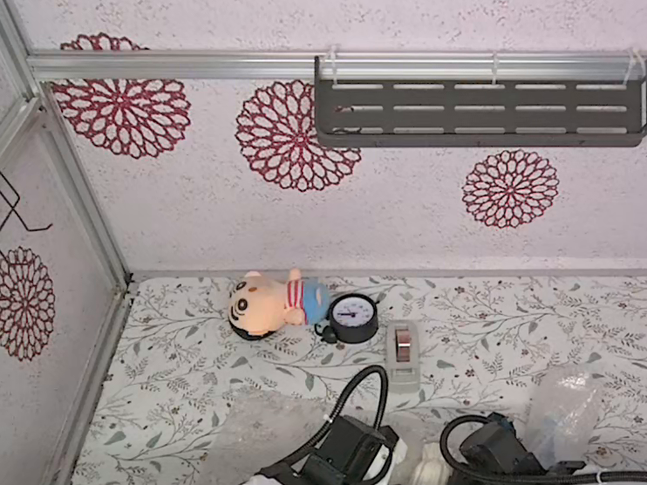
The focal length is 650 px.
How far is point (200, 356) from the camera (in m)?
1.118
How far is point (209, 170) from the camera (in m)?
1.102
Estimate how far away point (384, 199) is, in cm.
116.0
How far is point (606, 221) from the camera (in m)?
1.200
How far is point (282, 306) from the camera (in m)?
1.104
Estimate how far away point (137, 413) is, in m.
1.047
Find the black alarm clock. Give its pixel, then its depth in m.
(351, 317), 1.140 m
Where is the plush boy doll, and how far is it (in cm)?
(258, 307), 108.3 cm
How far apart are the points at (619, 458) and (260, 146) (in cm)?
76.0
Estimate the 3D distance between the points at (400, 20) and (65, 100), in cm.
52.9
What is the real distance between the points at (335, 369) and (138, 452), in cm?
33.5
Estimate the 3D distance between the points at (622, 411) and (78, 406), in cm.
90.9
